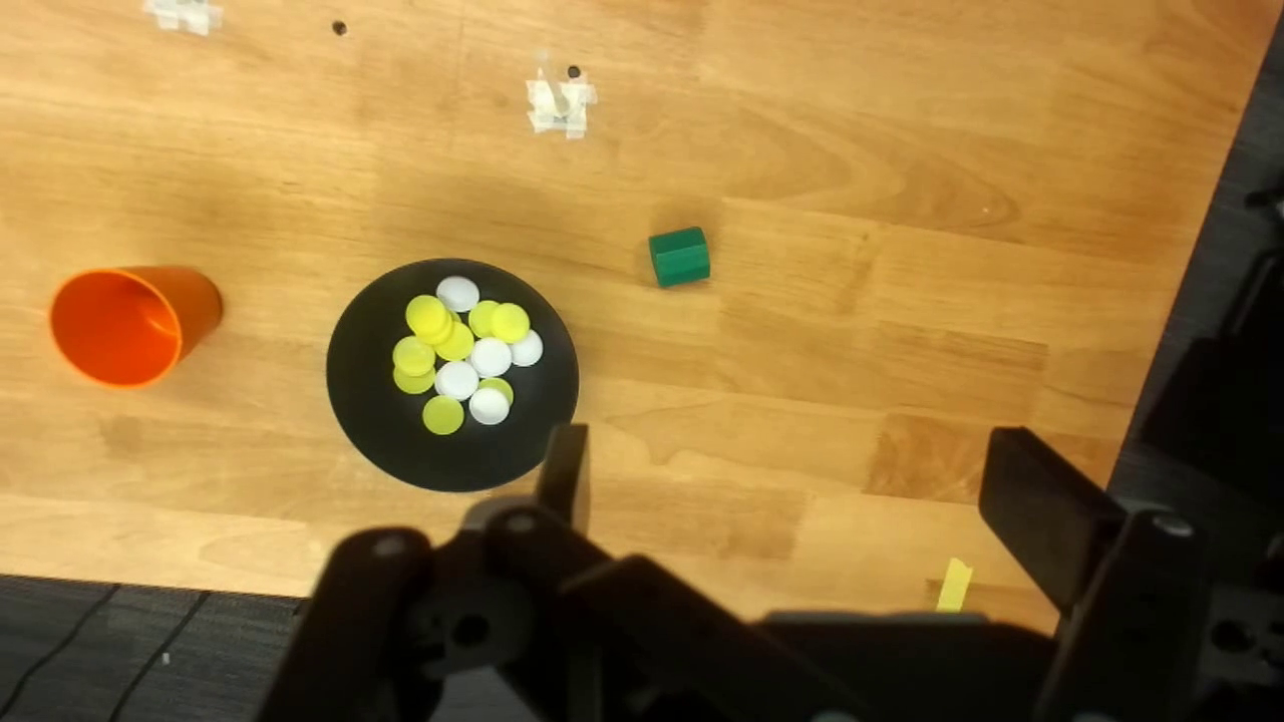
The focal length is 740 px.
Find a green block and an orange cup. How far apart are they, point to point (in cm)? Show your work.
Green block: at (679, 249), depth: about 52.3 cm
Orange cup: at (135, 314), depth: about 52.1 cm
Gap in the image plane: about 38.7 cm
Depth gap = 52.3 - 52.1 = 0.2 cm
Total distance = sqrt(gap in the image plane^2 + depth gap^2) = sqrt(38.7^2 + 0.2^2) = 38.7 cm
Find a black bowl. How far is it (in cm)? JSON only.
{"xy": [474, 459], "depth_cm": 54.9}
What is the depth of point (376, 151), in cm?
52.1
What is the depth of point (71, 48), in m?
0.49
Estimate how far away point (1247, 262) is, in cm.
138.0
